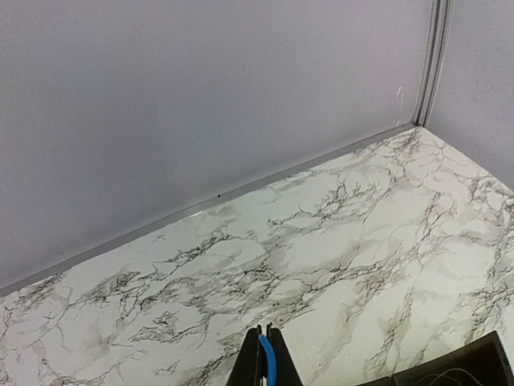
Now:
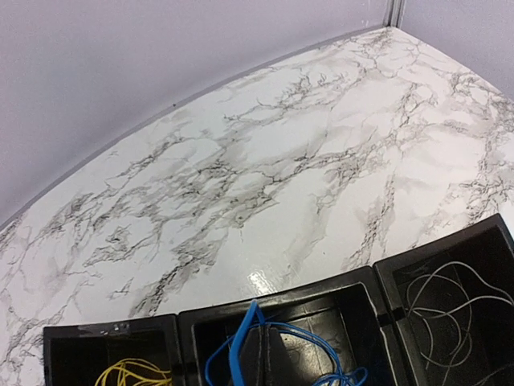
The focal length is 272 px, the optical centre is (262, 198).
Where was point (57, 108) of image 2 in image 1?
[111, 185]
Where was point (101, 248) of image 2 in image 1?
[148, 328]
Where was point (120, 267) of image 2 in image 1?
[167, 348]
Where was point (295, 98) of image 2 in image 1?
[333, 207]
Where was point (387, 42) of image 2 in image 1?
[415, 145]
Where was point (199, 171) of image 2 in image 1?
[245, 272]
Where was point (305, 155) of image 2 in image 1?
[339, 267]
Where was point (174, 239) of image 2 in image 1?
[221, 331]
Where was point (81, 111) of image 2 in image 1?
[134, 192]
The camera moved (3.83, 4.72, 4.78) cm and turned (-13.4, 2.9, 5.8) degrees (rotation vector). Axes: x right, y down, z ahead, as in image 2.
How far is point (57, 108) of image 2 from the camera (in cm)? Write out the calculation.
Match in image 1: (111, 185)
Lens distortion: too large to triangulate
Estimated depth ~ 28.3 cm
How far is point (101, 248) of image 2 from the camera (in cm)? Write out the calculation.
Match in image 1: (148, 328)
Lens distortion: too large to triangulate
Estimated depth ~ 26.5 cm
